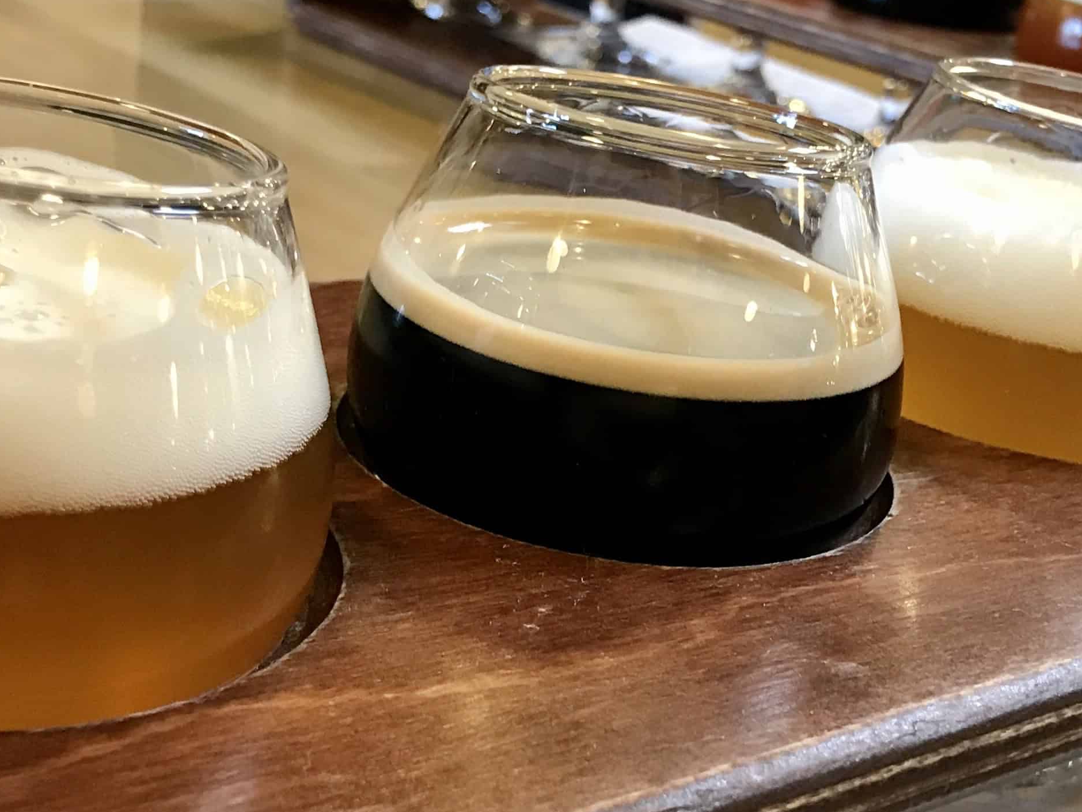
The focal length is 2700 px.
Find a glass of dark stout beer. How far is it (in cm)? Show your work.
Position in the image: (635, 327)
Edges: (365, 280), (899, 374)
Apparent size = √((899 - 365)² + (374 - 280)²) = 542 px
Actual size ≈ 6.7 cm
Distance = focal length · actual size / apparent size = 2700 · 6.7 / 542 = 33.4 cm
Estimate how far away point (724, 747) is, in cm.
28.8
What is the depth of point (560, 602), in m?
0.316
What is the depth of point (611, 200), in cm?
33.6
